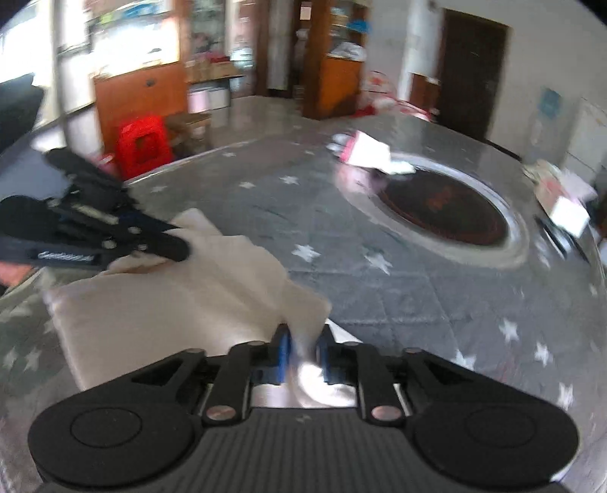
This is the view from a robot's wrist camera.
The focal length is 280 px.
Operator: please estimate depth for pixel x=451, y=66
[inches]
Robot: 119.7 inches from the camera.
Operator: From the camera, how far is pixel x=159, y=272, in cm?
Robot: Roughly 20.9 centimetres from the viewpoint.
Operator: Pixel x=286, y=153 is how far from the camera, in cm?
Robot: It's roughly 44.8 centimetres from the lens.
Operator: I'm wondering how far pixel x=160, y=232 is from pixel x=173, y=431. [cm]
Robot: The distance is about 17.0 centimetres.
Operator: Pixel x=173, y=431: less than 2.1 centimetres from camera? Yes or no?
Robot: No
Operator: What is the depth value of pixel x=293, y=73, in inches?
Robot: 143.3 inches or so.
